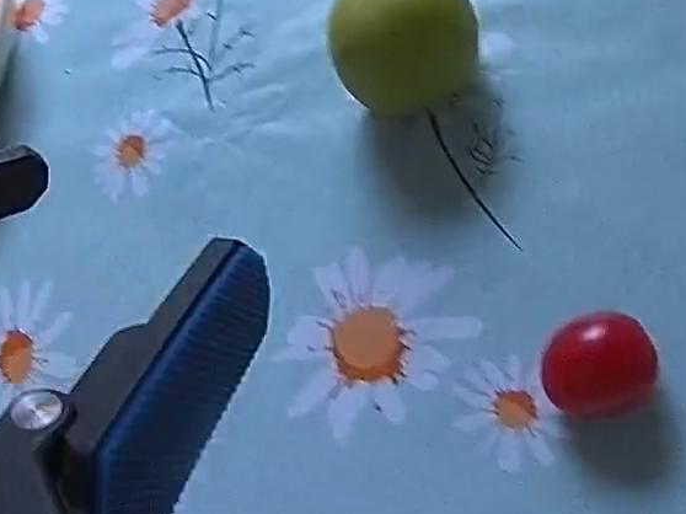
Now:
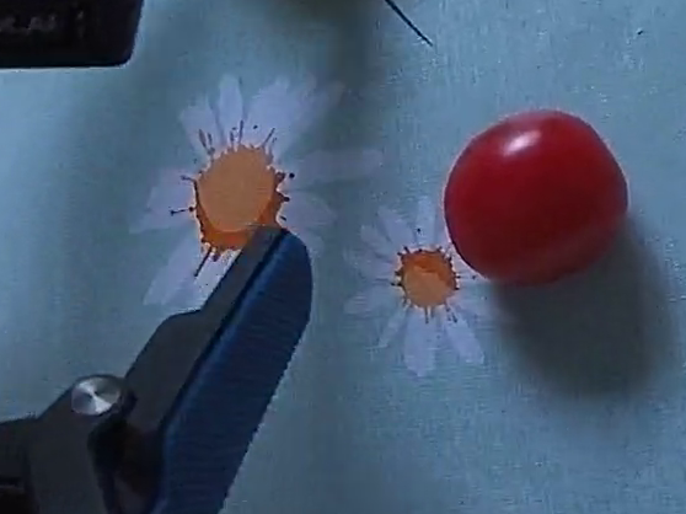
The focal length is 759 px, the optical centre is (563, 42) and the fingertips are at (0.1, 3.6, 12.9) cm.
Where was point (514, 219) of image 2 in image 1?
[588, 381]
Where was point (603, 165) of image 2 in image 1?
[646, 349]
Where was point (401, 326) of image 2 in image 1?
[496, 439]
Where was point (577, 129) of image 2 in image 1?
[631, 325]
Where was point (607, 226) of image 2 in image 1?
[646, 387]
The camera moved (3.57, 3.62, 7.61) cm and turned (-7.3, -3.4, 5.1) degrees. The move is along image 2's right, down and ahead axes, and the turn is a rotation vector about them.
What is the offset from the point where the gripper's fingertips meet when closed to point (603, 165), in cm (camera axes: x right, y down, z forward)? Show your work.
Same point in image 1: (646, 349)
Lens distortion: too large to triangulate
Depth ≈ 13.6 cm
Right of the camera = (x - centre x) * depth / focal length = (603 - 563) * 13.6 / 759 = 0.7 cm
Down from the camera = (y - centre y) * depth / focal length = (165 - 42) * 13.6 / 759 = 2.2 cm
From the fingertips = (right, down, depth) - fingertips = (0.7, 2.2, 13.6) - (0.1, 3.6, 12.9) = (0.6, -1.4, 0.7) cm
Between the fingers? maybe
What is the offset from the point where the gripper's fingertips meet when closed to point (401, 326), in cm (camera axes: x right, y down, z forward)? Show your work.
Same point in image 1: (496, 439)
Lens distortion: large, but it has little effect on this depth
Corrected for the turn = (496, 439) rotated by (7.3, 3.4, -5.1) degrees = (573, 324)
Shift in x = 573 - 401 = 172 px
Pixels from centre = 573 - 563 = 10 px
Depth = (focal length * move right - pixels from centre * move ahead) / shift = (759 * 3.57 - 10 * 7.61) / 172 = (2709.63 - 76.1) / 172 = 2633.53 / 172 = 15.3 cm
Right of the camera ≈ -3.5 cm
Down from the camera ≈ 6.1 cm
From the fingertips = (right, down, depth) - fingertips = (-3.5, 6.1, 15.3) - (0.1, 3.6, 12.9) = (-3.6, 2.5, 2.4) cm
Between the fingers? no
